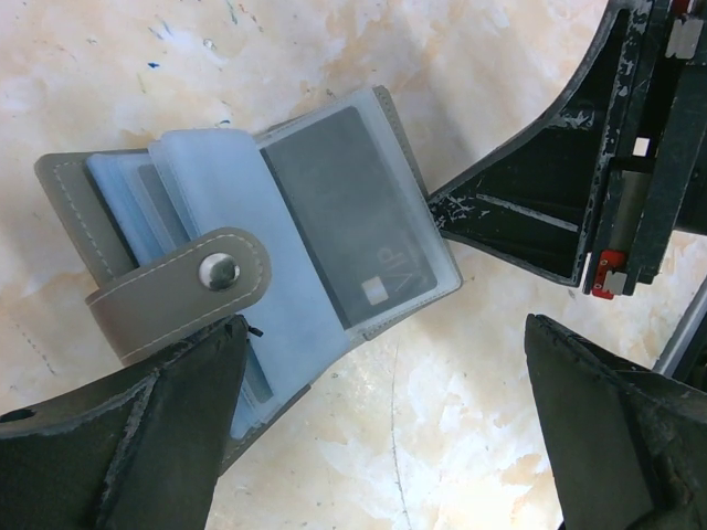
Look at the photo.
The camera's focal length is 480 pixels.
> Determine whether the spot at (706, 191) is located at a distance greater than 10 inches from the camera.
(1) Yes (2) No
(2) No
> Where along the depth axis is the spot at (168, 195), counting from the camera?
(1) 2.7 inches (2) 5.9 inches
(2) 5.9 inches
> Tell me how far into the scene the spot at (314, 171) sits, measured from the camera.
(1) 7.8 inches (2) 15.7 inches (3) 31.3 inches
(1) 7.8 inches
